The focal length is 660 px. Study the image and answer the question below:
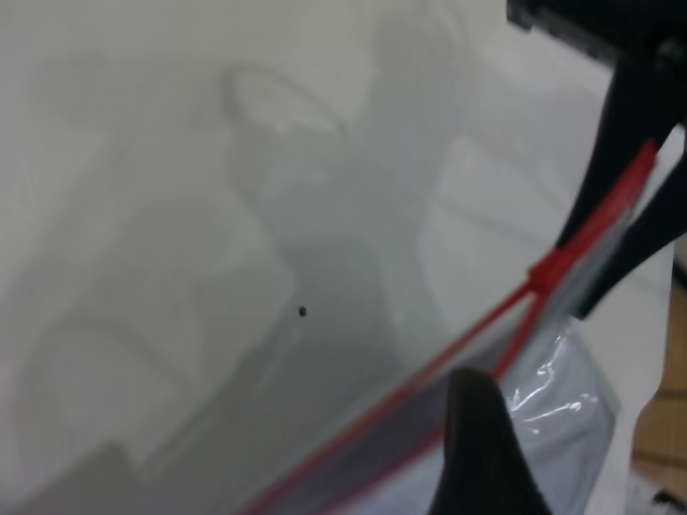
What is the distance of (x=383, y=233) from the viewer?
35.0 centimetres

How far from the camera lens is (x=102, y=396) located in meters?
0.245

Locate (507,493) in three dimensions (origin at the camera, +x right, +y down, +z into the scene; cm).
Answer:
(2.0, 2.9, 8.5)

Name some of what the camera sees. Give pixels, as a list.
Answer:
- red strip (554, 268)

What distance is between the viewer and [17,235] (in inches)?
9.58

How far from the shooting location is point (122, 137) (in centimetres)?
28.0

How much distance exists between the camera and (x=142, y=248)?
27.1 cm

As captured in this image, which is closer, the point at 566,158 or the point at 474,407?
the point at 474,407

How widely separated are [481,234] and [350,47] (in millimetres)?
132

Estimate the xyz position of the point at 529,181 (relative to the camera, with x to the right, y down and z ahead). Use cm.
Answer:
(11.6, -5.4, 42.8)

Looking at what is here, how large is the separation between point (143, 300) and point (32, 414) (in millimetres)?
58

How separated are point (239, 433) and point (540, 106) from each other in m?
0.316

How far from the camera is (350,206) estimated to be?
0.342 meters

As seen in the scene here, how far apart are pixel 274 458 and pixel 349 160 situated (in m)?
0.159

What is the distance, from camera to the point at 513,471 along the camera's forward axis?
0.090 metres

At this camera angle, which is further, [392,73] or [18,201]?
[392,73]

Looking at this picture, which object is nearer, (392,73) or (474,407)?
(474,407)

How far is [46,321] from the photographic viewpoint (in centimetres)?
24.1
